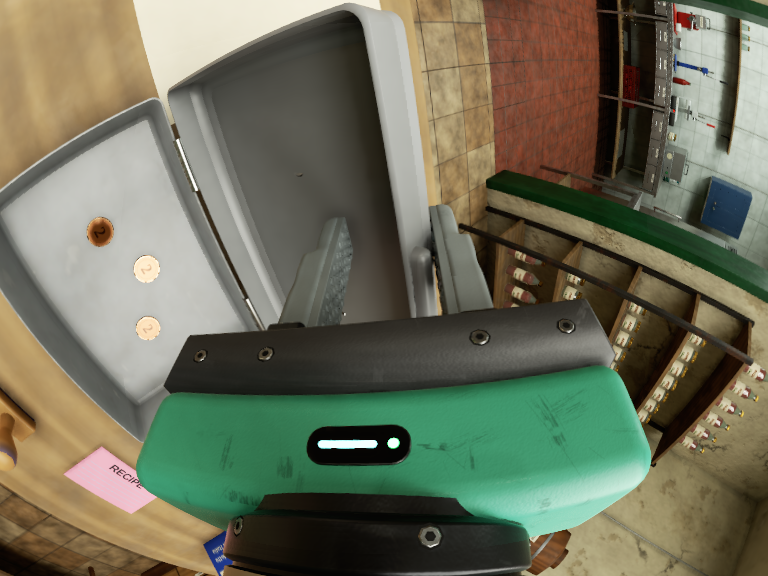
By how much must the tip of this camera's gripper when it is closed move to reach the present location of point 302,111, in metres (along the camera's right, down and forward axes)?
(-0.042, -0.056, -0.018)

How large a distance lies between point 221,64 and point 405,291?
0.510 feet

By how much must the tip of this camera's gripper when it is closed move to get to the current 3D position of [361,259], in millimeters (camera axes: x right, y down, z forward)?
(-15, 13, 25)

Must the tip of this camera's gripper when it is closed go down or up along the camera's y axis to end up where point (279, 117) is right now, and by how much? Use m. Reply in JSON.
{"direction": "up", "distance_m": 0.060}

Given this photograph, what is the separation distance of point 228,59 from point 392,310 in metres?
0.162

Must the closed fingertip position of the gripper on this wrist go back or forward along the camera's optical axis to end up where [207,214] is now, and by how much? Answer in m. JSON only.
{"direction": "forward", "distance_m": 0.105}

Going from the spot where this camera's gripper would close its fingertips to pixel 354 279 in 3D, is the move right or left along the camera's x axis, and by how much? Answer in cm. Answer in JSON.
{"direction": "left", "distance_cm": 2.0}

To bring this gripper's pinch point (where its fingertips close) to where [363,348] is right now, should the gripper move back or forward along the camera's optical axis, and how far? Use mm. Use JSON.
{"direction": "back", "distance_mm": 87}

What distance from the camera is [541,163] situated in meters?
2.464

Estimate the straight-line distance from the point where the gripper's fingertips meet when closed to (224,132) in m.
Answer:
0.136

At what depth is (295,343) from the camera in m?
0.079

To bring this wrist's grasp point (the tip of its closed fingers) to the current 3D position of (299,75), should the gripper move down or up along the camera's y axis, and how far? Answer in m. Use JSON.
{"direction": "up", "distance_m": 0.068}

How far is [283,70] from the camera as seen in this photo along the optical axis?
5.25 inches

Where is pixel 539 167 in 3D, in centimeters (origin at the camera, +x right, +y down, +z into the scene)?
(127.8, -99.0, 246.4)

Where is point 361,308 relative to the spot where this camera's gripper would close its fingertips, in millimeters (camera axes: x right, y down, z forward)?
(-17, 42, 57)

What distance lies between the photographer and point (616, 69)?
2937 mm

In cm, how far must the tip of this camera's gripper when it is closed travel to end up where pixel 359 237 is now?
2.1

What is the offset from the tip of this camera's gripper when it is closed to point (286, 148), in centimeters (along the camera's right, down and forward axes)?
(-5.5, -4.6, 0.5)

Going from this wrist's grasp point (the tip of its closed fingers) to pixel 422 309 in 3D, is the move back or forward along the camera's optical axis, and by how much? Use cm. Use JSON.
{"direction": "back", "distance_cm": 2.1}

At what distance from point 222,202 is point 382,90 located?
0.177 metres
